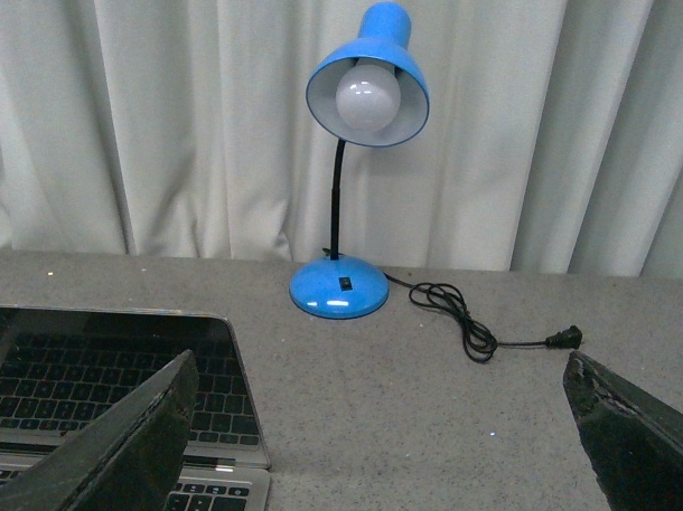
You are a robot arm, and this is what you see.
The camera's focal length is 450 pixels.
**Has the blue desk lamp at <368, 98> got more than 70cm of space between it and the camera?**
no

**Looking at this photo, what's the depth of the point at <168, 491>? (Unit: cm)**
8.7cm

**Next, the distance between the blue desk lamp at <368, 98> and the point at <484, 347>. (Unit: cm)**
30.9cm

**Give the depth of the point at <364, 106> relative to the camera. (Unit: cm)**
39.7cm

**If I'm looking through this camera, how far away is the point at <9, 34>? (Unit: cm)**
54.1cm

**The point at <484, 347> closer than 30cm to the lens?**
no

